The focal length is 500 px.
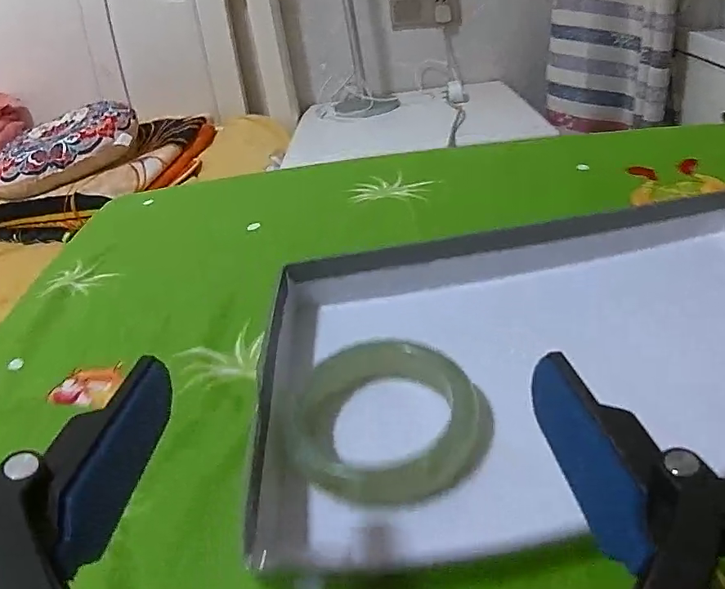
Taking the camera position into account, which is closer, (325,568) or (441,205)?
(325,568)

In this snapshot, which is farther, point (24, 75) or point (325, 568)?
point (24, 75)

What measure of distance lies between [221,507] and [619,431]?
0.156 metres

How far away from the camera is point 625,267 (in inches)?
10.21

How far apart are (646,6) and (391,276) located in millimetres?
686

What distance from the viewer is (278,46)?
107.0cm

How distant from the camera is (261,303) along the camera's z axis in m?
0.294

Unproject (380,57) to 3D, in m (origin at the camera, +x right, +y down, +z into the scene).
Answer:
(0.046, -0.570, 1.125)

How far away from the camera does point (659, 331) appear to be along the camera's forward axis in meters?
0.218

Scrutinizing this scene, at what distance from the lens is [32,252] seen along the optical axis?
2.606 ft

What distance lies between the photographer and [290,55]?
1119mm

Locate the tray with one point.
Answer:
(526, 247)

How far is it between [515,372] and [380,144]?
2.445 feet

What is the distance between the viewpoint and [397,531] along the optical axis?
16.7cm

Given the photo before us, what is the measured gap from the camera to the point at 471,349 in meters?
0.235

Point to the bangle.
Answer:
(391,422)

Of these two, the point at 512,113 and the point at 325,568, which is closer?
the point at 325,568

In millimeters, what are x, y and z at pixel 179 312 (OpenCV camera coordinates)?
(-111, 13, 295)

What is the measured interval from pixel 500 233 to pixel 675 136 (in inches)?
11.51
